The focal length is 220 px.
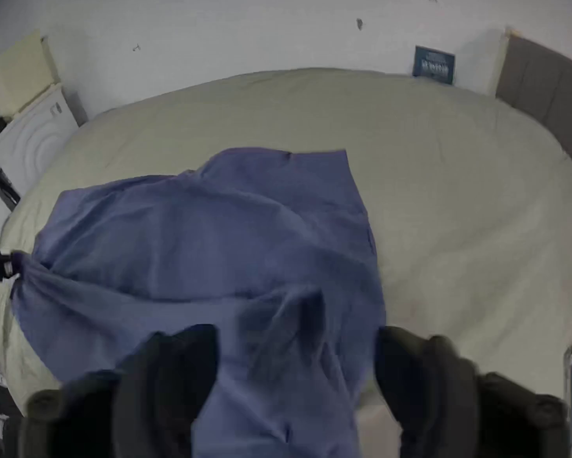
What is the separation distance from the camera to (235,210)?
256 mm

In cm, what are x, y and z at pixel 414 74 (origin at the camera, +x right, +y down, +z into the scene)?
(49.5, -60.9, 63.4)

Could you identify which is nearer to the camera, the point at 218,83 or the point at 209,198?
the point at 209,198

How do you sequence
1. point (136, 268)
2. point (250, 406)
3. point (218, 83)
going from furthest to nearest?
1. point (218, 83)
2. point (136, 268)
3. point (250, 406)

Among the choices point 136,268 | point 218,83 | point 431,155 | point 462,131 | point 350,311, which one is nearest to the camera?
point 350,311

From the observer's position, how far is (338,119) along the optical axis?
366 millimetres

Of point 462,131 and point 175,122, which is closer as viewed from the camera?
point 462,131

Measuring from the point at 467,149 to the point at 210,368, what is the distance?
0.441 m

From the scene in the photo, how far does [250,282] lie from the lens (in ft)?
0.685

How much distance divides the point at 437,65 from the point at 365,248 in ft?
2.992

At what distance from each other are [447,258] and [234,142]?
0.343 metres

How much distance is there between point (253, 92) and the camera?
52.7 cm

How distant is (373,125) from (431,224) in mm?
222

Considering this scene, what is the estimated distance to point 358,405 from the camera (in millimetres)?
128

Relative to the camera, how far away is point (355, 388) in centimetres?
14.2

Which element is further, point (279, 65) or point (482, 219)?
point (279, 65)

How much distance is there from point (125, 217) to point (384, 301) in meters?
0.352

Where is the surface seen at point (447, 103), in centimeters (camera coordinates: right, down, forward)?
(41.0, -32.5, 41.2)

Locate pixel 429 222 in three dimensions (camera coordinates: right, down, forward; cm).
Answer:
(15.4, -0.7, 20.8)

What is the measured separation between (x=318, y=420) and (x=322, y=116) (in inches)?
17.27

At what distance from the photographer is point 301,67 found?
0.709 metres

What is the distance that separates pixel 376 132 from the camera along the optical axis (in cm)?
32.7

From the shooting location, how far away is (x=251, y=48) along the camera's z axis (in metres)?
0.673
